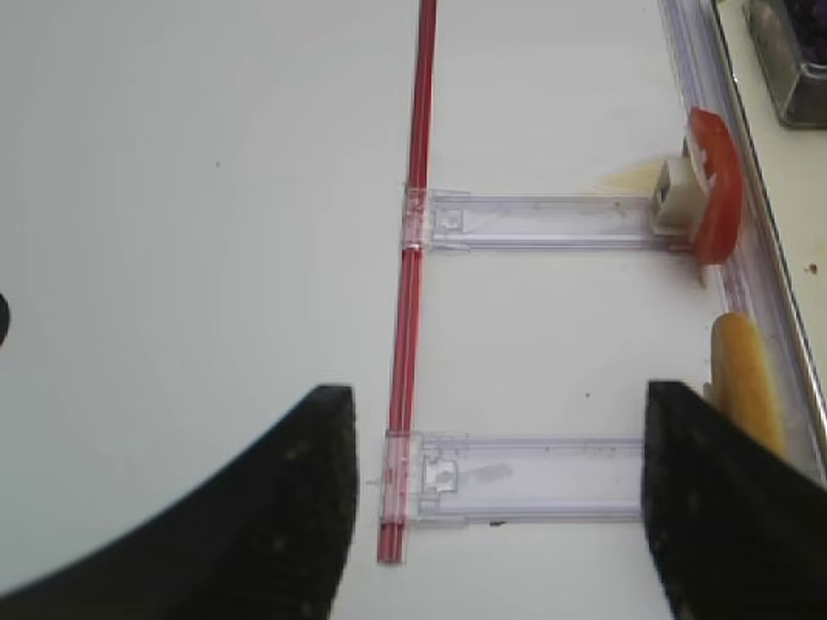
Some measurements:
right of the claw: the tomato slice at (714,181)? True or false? True.
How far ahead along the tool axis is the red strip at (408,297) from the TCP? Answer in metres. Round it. 0.24 metres.
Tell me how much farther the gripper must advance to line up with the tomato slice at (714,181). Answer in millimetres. 231 millimetres.
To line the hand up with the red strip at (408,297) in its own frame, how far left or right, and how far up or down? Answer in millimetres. Left by 42 millimetres / down by 82 millimetres.
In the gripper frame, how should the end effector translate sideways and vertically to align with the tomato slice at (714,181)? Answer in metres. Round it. Right by 0.10 metres / down by 0.02 metres.
